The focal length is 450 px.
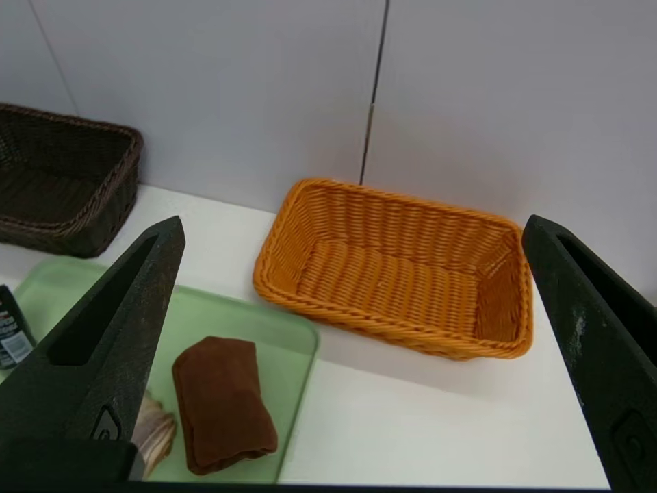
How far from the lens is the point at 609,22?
0.38m

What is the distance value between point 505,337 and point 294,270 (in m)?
0.25

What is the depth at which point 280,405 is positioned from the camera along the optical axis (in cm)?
47.2

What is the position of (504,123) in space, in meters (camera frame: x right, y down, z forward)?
(0.183, -0.128, 0.470)

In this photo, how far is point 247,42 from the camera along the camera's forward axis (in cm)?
46.9

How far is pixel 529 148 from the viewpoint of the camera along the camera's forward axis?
0.48 meters

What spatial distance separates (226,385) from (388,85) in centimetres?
34.4

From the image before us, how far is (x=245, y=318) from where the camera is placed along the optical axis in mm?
538

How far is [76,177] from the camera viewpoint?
66.3cm

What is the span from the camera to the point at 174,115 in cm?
56.6

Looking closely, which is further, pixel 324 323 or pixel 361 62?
pixel 324 323

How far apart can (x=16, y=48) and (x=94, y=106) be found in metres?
0.11

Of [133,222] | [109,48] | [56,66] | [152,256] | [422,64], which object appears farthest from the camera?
[133,222]

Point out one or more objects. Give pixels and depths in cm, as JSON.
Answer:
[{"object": "orange basket", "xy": [378, 322], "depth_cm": 44.9}]

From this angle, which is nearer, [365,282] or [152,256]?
[152,256]

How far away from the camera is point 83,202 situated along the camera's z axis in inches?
25.10

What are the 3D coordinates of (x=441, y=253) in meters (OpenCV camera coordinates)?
(0.149, 0.010, 0.592)

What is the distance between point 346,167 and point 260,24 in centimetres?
19.3
